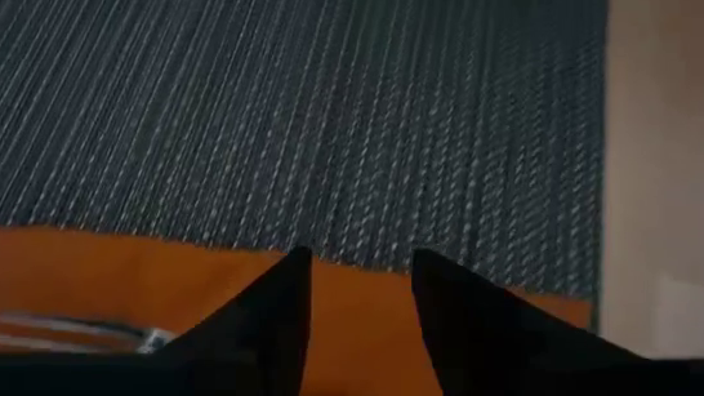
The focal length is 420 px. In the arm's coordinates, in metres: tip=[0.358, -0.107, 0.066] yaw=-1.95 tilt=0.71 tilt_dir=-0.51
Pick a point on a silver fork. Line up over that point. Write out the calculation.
Silver fork: at (68, 325)
Going straight down, the gripper lands at: (331, 293)
Offset right in the picture ~ -0.101 m
Offset up in the picture ~ -0.013 m
Picture right, in the arm's axes = (cos(yaw), sin(yaw)) = (cos(-1.95), sin(-1.95)) = (-0.370, -0.929)
Picture up, in the arm's axes = (-sin(yaw), cos(yaw)) = (0.929, -0.370)
Move = offset right * picture right + offset up * picture up = -0.101 * (-0.370, -0.929) + (-0.013) * (0.929, -0.370) = (0.025, 0.099) m
Goal = tip + move = (0.358, -0.107) + (0.025, 0.099) = (0.383, -0.008) m
Distance to move = sqrt(0.025**2 + 0.099**2) = 0.102 m
Lined up already (within 0.02 m)? 0.102 >= 0.02, so no
